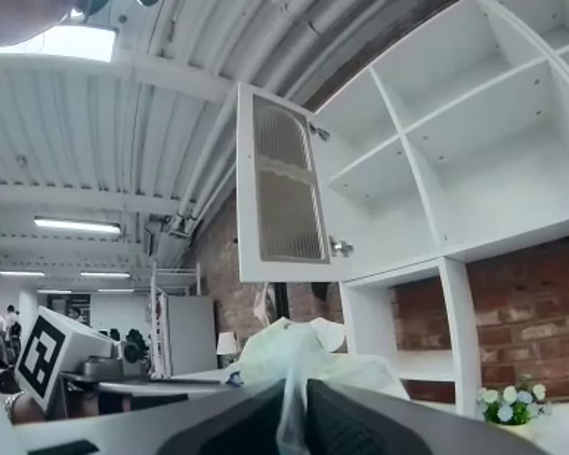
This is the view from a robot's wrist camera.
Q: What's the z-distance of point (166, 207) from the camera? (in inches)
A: 118.0 inches
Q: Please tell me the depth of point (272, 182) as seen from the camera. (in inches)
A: 23.8 inches
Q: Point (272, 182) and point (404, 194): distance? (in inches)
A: 18.7 inches
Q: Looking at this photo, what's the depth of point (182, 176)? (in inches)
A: 104.7 inches
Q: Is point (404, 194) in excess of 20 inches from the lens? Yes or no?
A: yes
